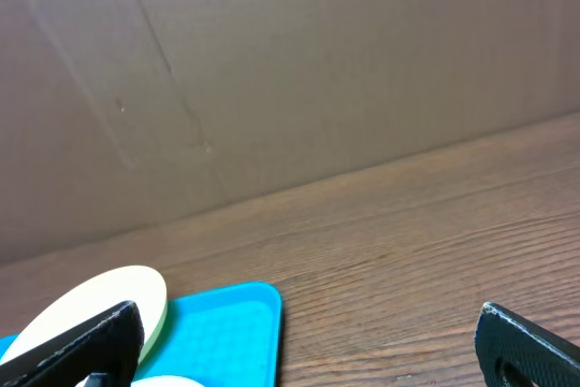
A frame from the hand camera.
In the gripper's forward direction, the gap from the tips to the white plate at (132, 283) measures 11 inches.
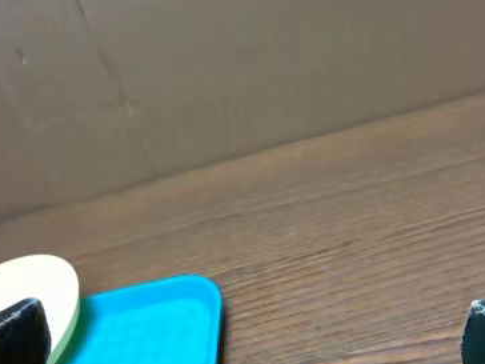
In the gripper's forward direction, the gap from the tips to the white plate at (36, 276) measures 11 inches.
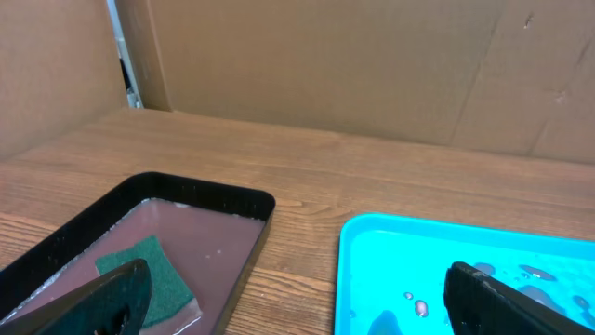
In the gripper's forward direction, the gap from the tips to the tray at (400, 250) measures 7 inches.
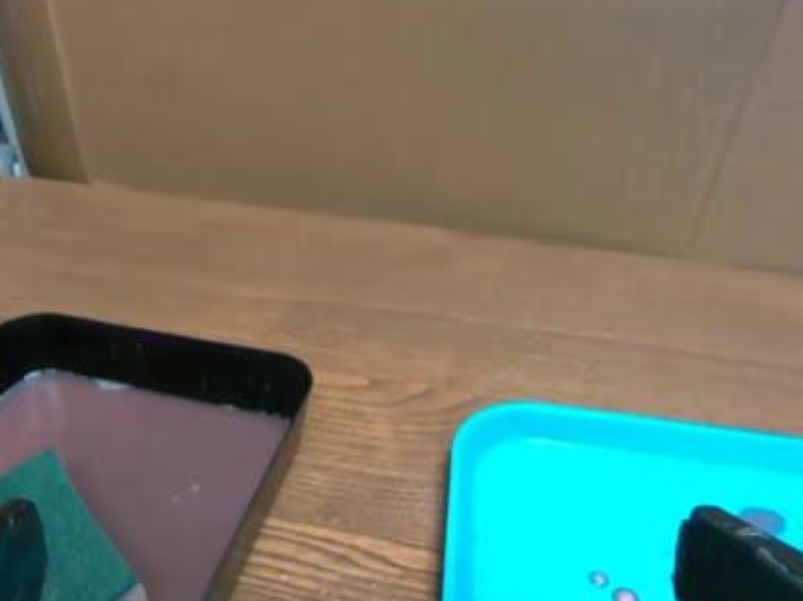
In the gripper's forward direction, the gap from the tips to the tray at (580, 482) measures 7 inches.
